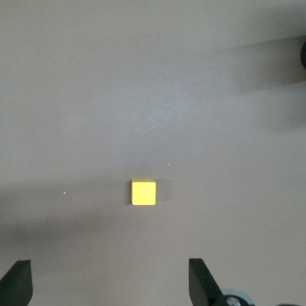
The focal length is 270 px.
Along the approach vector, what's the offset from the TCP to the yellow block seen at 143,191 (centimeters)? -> 40.6
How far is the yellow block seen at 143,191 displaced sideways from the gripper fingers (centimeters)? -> right by 4.7
